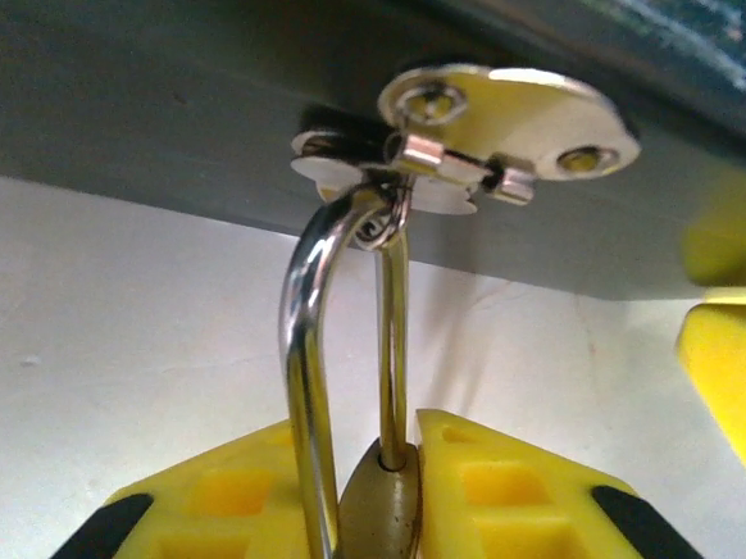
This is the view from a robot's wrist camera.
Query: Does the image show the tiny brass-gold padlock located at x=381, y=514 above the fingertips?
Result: No
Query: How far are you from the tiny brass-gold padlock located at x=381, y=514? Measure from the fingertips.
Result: About 1.7 centimetres
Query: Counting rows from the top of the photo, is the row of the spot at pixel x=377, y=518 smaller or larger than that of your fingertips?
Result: Larger
